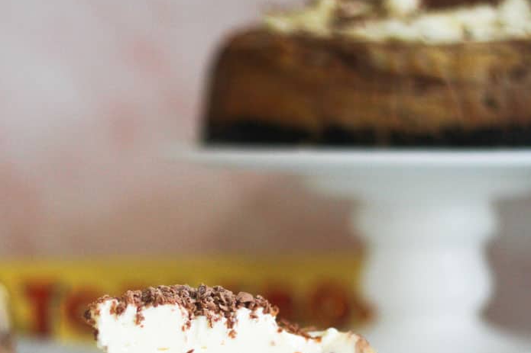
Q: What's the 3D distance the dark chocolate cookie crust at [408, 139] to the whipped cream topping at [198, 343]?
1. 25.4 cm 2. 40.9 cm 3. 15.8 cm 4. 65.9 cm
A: 1
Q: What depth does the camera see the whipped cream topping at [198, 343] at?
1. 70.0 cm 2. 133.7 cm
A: 1
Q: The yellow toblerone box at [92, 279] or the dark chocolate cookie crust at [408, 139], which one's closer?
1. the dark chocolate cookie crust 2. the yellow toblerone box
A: 1
